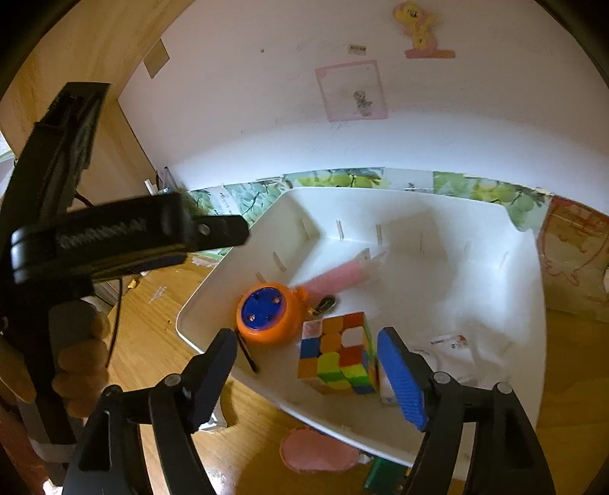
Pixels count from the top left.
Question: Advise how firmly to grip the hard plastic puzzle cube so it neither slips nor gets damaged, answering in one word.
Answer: Moderately

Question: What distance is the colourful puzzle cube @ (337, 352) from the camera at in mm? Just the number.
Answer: 171

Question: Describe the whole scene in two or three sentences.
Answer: A black gripper, with a person's hand visible at the left, reaches toward a white plastic bin on a wooden surface. The bin holds a multicoloured puzzle cube, an orange round object with a blue face and a few other small items. Behind it is a pale wall with stickers and a strip of leafy green patterned decoration.

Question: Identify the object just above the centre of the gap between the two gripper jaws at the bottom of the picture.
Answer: It is a multicoloured puzzle cube.

